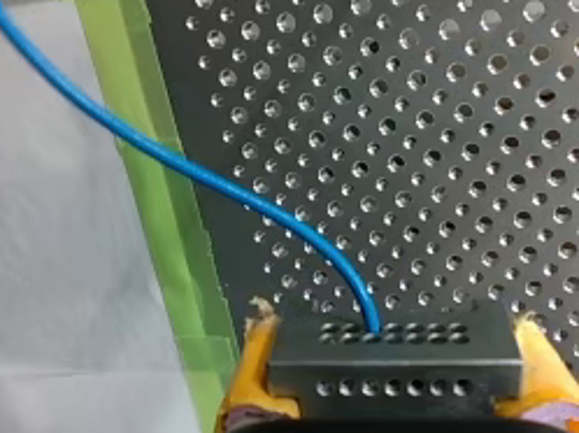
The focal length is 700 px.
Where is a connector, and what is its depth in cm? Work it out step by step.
Pixel: (398, 343)
Endpoints: (270, 361), (519, 358)
Apparent size = √((519 - 270)² + (361 - 358)²) = 249 px
Actual size ≈ 3.9 cm
Depth = focal length · actual size / apparent size = 700 · 3.9 / 249 = 11.0 cm
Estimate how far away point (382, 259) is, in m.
0.393
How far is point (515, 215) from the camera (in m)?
0.364
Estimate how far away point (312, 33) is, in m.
0.352
